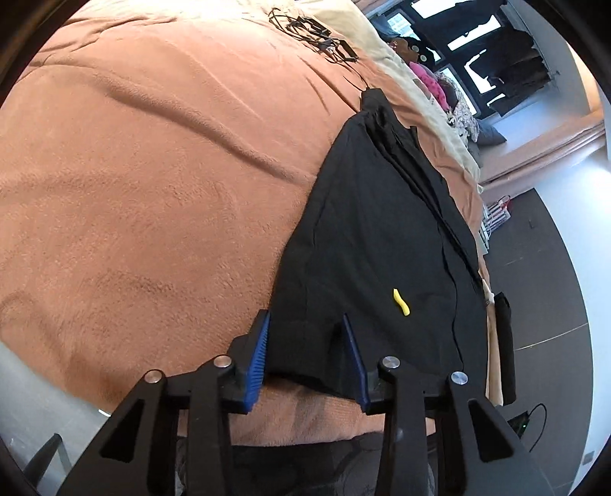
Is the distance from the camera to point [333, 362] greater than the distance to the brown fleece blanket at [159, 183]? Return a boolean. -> true
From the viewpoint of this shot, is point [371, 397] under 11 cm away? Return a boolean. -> true
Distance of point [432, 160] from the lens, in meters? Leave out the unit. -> 0.754
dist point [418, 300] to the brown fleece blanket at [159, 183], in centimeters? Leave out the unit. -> 23.3
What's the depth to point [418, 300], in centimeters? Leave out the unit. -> 21.2
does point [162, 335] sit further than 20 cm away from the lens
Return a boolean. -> false
